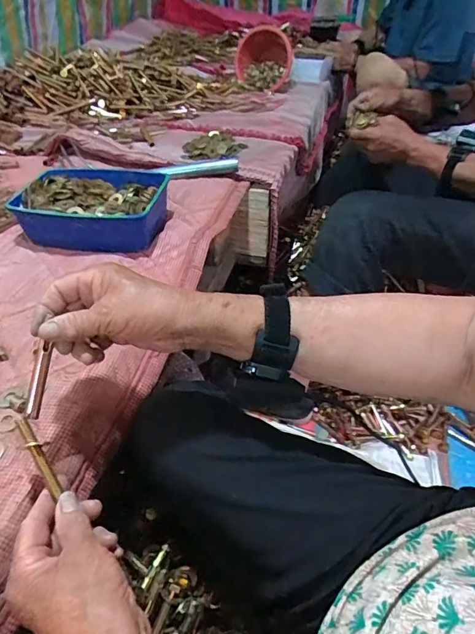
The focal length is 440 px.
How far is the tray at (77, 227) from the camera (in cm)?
65.0
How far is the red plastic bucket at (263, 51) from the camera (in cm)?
129.8
